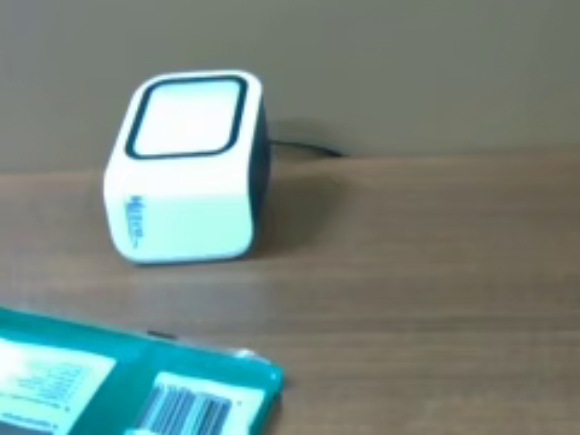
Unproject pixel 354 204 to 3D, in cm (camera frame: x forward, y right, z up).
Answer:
(56.2, 4.7, 1.0)

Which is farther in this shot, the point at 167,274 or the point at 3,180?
the point at 3,180

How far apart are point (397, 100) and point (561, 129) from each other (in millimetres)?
132

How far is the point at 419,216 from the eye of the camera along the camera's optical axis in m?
0.533

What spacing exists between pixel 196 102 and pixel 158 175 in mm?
69

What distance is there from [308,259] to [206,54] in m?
0.206

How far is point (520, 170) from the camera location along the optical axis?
0.571m

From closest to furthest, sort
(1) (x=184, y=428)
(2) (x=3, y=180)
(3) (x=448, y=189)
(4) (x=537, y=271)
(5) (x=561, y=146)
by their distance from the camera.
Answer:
(1) (x=184, y=428) < (4) (x=537, y=271) < (3) (x=448, y=189) < (5) (x=561, y=146) < (2) (x=3, y=180)

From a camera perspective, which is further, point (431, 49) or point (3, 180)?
point (3, 180)

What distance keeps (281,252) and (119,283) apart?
0.099 m

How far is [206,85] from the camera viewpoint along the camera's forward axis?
0.560m

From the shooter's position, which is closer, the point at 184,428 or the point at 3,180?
the point at 184,428

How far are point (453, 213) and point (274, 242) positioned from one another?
121 millimetres

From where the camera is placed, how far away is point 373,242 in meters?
0.509

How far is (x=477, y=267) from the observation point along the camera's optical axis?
46.5cm

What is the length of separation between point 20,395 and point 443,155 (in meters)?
0.358

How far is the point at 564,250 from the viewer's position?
0.465m

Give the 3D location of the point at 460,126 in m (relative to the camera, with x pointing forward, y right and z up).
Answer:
(0.608, 0.135, 0.072)

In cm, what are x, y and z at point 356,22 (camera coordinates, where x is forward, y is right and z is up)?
(58.6, 5.1, 14.5)

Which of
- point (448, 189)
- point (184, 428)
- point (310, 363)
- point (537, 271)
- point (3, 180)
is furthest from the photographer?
point (3, 180)

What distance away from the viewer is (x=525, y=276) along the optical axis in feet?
1.461

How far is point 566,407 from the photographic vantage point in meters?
0.347

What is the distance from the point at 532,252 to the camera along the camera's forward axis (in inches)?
18.43
